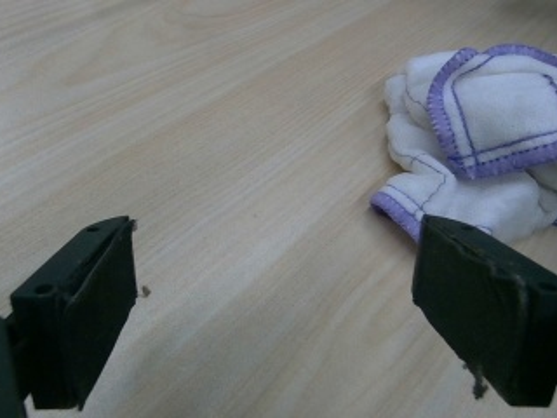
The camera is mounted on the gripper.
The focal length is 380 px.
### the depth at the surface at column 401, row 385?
128 mm

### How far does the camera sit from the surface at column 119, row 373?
111 mm

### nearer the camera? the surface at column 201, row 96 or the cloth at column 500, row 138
the cloth at column 500, row 138

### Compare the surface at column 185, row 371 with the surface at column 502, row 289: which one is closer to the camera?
the surface at column 502, row 289

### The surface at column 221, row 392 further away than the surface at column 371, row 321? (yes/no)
no

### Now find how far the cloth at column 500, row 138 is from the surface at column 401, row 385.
100 mm

